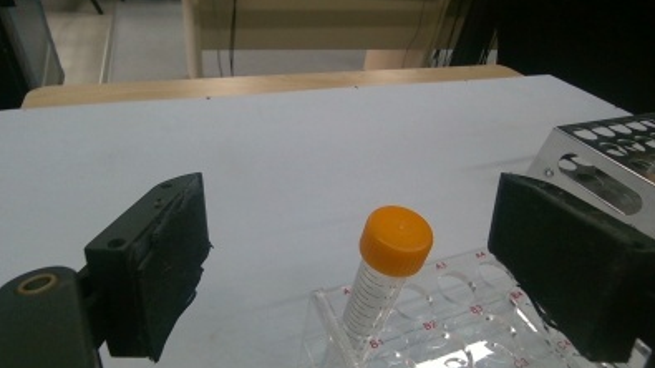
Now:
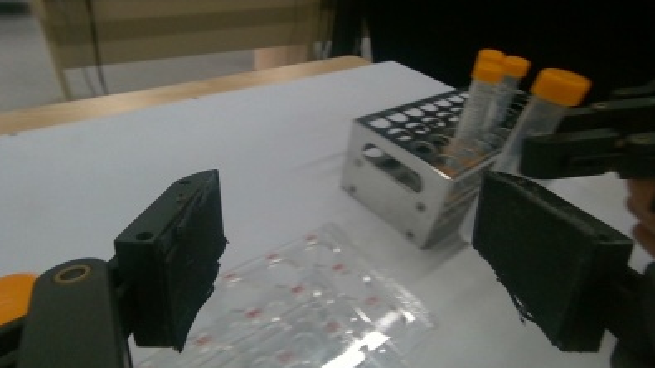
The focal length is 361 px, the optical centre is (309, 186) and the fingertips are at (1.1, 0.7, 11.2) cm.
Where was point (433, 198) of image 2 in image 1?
out of view
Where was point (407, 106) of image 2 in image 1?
[611, 122]
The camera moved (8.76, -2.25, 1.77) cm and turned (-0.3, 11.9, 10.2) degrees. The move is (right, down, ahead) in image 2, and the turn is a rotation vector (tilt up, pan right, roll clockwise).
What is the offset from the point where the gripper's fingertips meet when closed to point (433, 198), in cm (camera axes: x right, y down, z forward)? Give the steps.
Match in image 1: out of view, so can't triangulate
Depth ≈ 26.8 cm
Right of the camera = (x - centre x) · depth / focal length = (433 - 309) · 26.8 / 361 = 9.2 cm
Down from the camera = (y - centre y) · depth / focal length = (198 - 186) · 26.8 / 361 = 0.9 cm
Offset = (right, down, depth) - fingertips = (9.2, 0.9, 26.8) - (1.1, 0.7, 11.2) = (8.1, 0.2, 15.6) cm
Would closing now pinch that exact spot? no
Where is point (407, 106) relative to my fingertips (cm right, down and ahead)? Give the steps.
Match in image 1: (611, 122)
Lens distortion: small
Without the rotation = (611, 122) rotated by (0.3, -11.9, -10.2) degrees = (488, 89)
Disparity in x = 488 - 407 = 81 px
Pixels from centre = 488 - 309 = 179 px
Depth = (focal length · move right - pixels from centre · move ahead) / disparity = (361 · 8.76 - 179 · 1.77) / 81 = (3162.36 - 316.83) / 81 = 2845.53 / 81 = 35.1 cm
Right of the camera = (x - centre x) · depth / focal length = (407 - 309) · 35.1 / 361 = 9.5 cm
Down from the camera = (y - centre y) · depth / focal length = (106 - 186) · 35.1 / 361 = -7.8 cm
Offset = (right, down, depth) - fingertips = (9.5, -7.8, 35.1) - (1.1, 0.7, 11.2) = (8.4, -8.5, 23.9) cm
Would closing now pinch that exact spot? no
